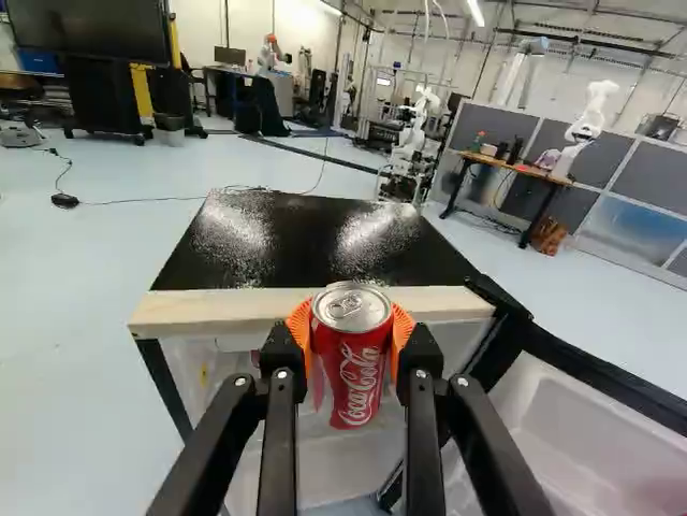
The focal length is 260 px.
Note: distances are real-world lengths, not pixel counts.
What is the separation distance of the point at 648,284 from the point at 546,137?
6.026 feet

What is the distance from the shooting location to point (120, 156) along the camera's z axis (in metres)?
2.848

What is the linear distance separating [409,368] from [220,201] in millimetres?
532

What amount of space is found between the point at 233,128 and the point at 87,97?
2.517 m

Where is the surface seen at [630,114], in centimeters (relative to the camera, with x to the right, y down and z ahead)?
(595.7, -336.9, 530.9)

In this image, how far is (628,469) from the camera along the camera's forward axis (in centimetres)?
31.4

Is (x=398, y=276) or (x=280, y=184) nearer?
(x=398, y=276)

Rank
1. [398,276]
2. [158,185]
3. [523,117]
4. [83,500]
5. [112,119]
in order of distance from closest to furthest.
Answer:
1. [398,276]
2. [83,500]
3. [158,185]
4. [523,117]
5. [112,119]

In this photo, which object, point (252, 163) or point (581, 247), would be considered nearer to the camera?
point (581, 247)

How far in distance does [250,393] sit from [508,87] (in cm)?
412.6

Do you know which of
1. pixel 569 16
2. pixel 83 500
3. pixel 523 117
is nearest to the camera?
pixel 83 500

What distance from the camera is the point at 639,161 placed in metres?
2.408

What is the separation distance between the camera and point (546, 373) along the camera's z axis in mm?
325

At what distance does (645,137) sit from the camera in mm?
2325

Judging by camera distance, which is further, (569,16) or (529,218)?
(569,16)

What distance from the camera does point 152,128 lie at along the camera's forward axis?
140.30 inches

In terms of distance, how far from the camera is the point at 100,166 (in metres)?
2.535

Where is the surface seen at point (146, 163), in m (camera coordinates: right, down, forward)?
(-2.280, -1.167, 2.777)

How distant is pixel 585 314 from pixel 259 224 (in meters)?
2.390

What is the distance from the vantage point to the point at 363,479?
0.589 meters

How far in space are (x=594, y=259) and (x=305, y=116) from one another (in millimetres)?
7429

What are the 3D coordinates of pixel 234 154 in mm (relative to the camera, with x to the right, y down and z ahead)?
(-1723, -1668, 3678)

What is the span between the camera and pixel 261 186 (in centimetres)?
280.1
